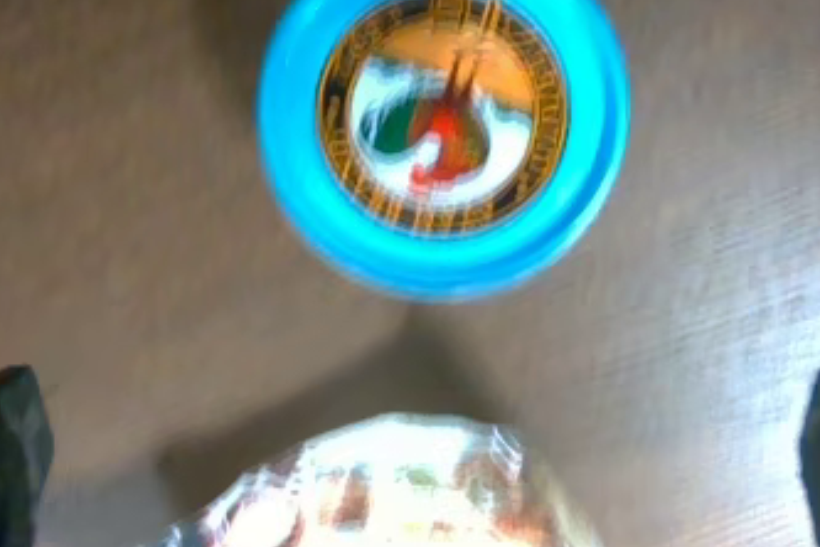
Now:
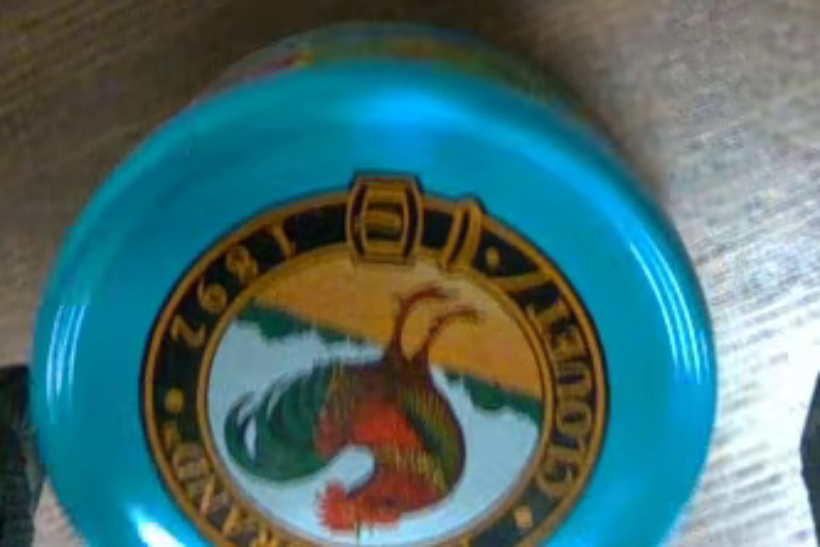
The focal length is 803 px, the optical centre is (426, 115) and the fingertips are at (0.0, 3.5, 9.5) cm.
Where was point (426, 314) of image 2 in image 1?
[471, 59]
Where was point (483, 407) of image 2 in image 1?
[502, 114]
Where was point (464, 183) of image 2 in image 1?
out of view
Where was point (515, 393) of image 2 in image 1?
[518, 104]
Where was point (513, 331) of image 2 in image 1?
[517, 71]
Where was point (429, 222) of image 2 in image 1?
[473, 6]
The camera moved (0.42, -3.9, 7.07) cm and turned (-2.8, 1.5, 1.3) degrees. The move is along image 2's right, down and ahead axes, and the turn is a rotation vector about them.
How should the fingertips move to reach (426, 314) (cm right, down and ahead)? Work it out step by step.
Match in image 1: (471, 59)
Lens distortion: small
Without the rotation = (471, 59) rotated by (2.8, -1.5, -1.3) degrees = (448, 19)
Shift in y = 19 - 314 = -295 px
Pixels from centre = 19 - 115 = -96 px
Depth = (focal length * move down - pixels from centre * move ahead) / shift = (803 * (-3.9) - (-96) * 7.07) / (-295) = (-3131.7 - (-678.72)) / (-295) = -2452.98 / (-295) = 8.3 cm
Right of the camera = (x - centre x) * depth / focal length = (426 - 426) * 8.3 / 803 = 0.0 cm
Down from the camera = (y - centre y) * depth / focal length = (314 - 115) * 8.3 / 803 = 2.1 cm
From the fingertips = (right, down, depth) - fingertips = (0.0, 2.1, 8.3) - (0.0, 3.5, 9.5) = (0.0, -1.4, -1.2) cm
Between the fingers? maybe
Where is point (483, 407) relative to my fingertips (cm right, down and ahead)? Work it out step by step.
Match in image 1: (502, 114)
Lens distortion: small
Without the rotation = (502, 114) rotated by (2.8, -1.5, -1.3) degrees = (480, 73)
Shift in y = 73 - 407 = -334 px
Pixels from centre = 73 - 115 = -42 px
Depth = (focal length * move down - pixels from centre * move ahead) / shift = (803 * (-3.9) - (-42) * 7.07) / (-334) = (-3131.7 - (-296.94)) / (-334) = -2834.76 / (-334) = 8.5 cm
Right of the camera = (x - centre x) * depth / focal length = (483 - 426) * 8.5 / 803 = 0.6 cm
Down from the camera = (y - centre y) * depth / focal length = (407 - 115) * 8.5 / 803 = 3.1 cm
From the fingertips = (right, down, depth) - fingertips = (0.6, 3.1, 8.5) - (0.0, 3.5, 9.5) = (0.6, -0.4, -1.0) cm
Between the fingers? yes
